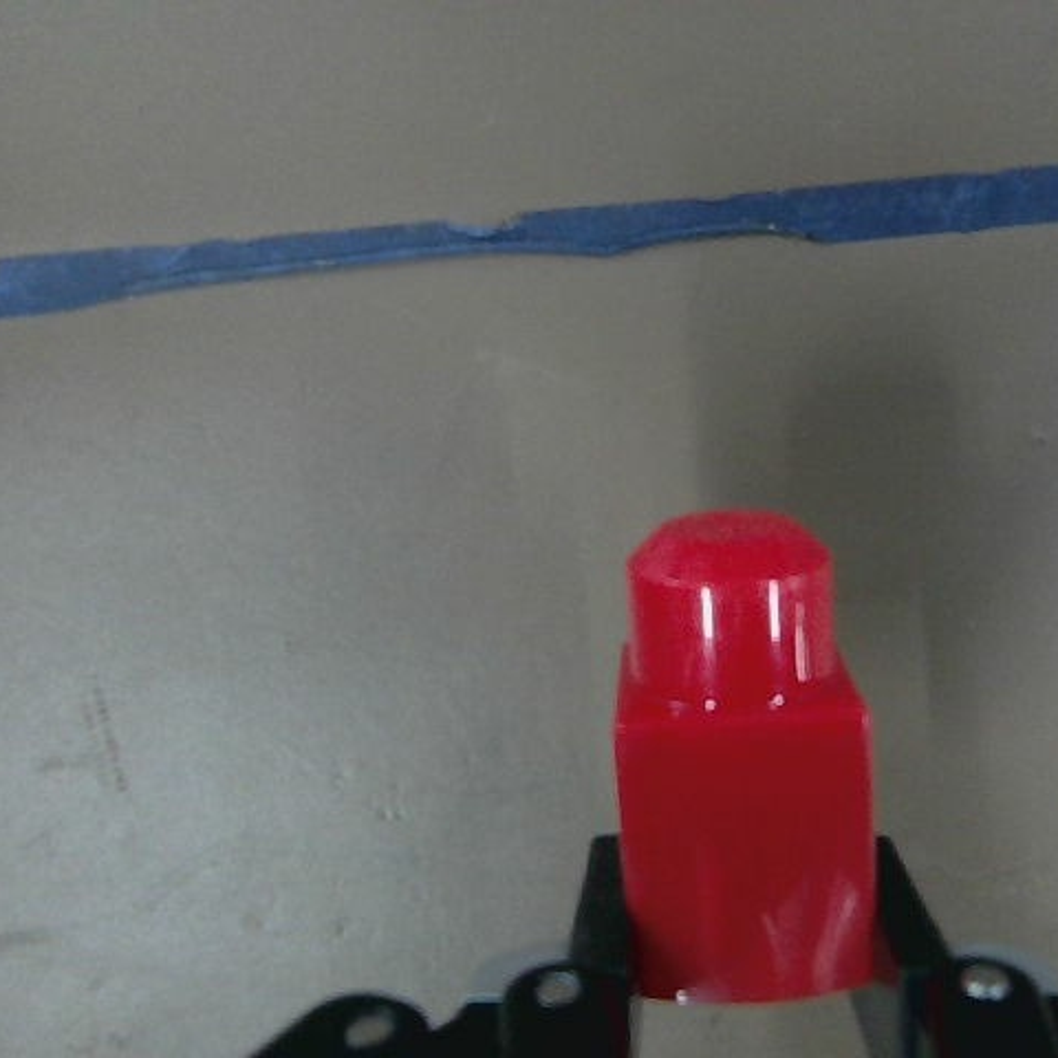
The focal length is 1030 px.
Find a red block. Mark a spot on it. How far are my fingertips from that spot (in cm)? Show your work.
Where the fingertips would meet: at (741, 898), depth ≈ 16.0 cm
Red block: at (741, 715), depth ≈ 13.1 cm
Forward = object depth − fingertip depth = 13.1 − 16.0 = -2.9 cm
Right of the fingertips ≈ -0.2 cm
Down from the fingertips ≈ -3.4 cm
Total distance = √(forward² + right² + down²) = √((-2.9)² + (-0.2)² + (-3.4)²) = 4.5 cm
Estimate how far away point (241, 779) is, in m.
0.19
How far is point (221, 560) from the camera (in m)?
0.18
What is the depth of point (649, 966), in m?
0.13
